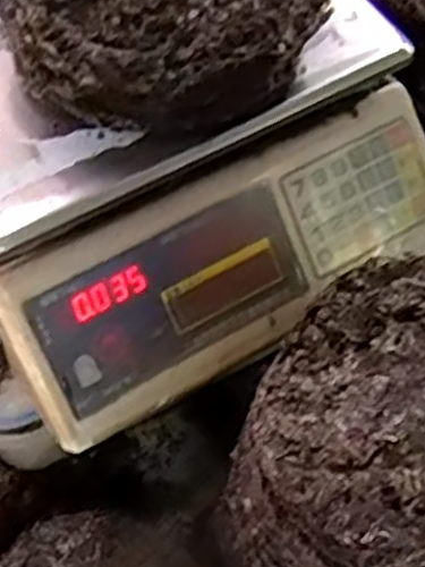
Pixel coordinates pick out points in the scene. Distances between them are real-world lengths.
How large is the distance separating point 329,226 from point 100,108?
0.585 feet

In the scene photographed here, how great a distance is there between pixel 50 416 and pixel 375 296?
206 mm

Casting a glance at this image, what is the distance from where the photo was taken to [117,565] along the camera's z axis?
52.8 cm

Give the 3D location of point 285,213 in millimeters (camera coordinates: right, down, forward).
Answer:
(48, -46, 557)

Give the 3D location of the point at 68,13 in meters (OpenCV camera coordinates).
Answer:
(-0.083, -0.155, 0.477)

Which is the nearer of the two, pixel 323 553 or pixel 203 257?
pixel 323 553

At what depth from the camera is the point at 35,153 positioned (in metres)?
0.494

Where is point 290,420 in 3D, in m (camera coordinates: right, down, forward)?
(0.040, 0.070, 0.418)

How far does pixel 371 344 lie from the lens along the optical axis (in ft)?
1.472

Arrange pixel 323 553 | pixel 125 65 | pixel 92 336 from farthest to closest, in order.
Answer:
pixel 92 336
pixel 125 65
pixel 323 553

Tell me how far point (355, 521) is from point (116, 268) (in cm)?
21.7

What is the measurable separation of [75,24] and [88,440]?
24.7 cm

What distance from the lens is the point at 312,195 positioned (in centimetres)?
56.4

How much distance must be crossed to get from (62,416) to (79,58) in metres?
0.210

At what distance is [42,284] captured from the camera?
0.488 meters

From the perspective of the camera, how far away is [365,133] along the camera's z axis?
0.579 m

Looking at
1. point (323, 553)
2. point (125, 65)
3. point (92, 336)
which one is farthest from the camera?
point (92, 336)

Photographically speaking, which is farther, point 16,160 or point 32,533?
point 32,533

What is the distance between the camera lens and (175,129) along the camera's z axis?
19.55 inches

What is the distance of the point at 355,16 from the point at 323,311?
0.777ft

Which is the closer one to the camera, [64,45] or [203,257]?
[64,45]

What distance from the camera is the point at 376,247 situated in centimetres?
57.8

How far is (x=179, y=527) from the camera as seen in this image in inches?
26.34
